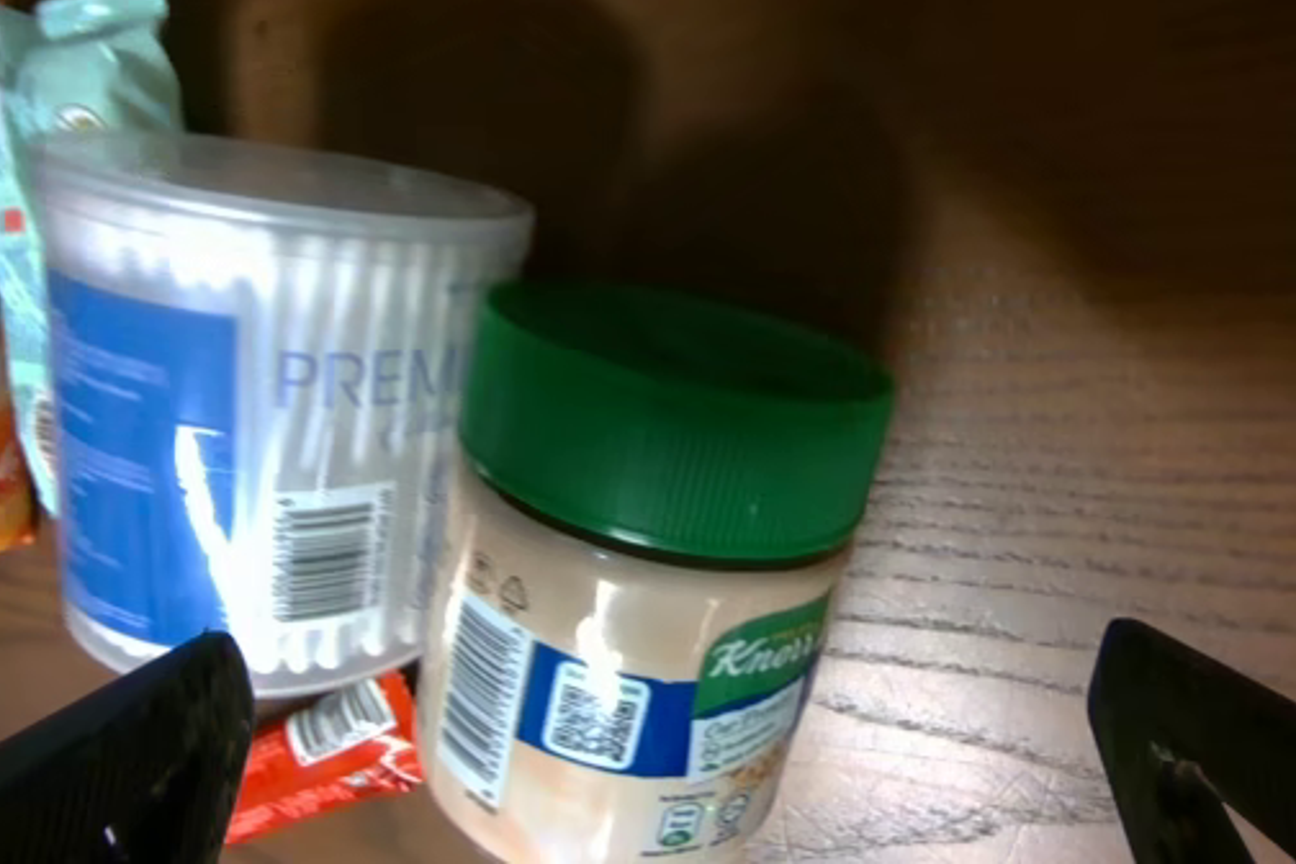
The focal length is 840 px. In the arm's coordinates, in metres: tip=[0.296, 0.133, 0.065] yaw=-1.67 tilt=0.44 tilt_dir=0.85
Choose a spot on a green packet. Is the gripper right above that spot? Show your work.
Green packet: at (27, 75)
Going straight down, the gripper lands at: (699, 642)
Gap right in the picture ≈ -0.160 m
Gap up in the picture ≈ 0.087 m
Picture right, in the arm's axes = (cos(yaw), sin(yaw)) = (cos(-1.67), sin(-1.67)) = (-0.099, -0.995)
Picture up, in the arm's axes = (-sin(yaw), cos(yaw)) = (0.995, -0.099)
Move = gap right × picture right + gap up × picture up = -0.160 × (-0.099, -0.995) + 0.087 × (0.995, -0.099) = (0.102, 0.151) m
Target = tip + move = (0.296, 0.133) + (0.102, 0.151) = (0.398, 0.284) m
Distance to move = √(0.102² + 0.151²) = 0.182 m
Lined up (within 0.02 m)? 0.182 ≥ 0.02, so no
